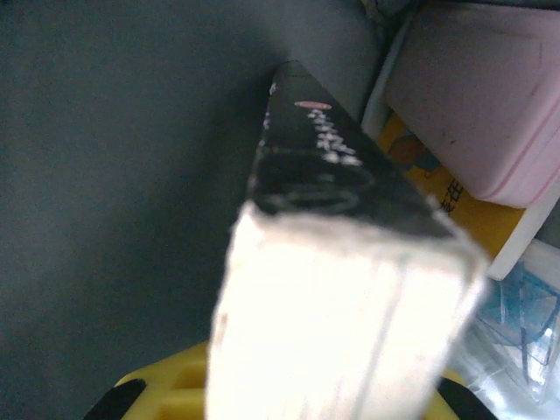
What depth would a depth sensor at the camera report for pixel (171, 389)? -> 6.1 centimeters
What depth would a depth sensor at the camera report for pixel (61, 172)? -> 14.1 centimeters
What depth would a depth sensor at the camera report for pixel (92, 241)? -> 15.8 centimeters
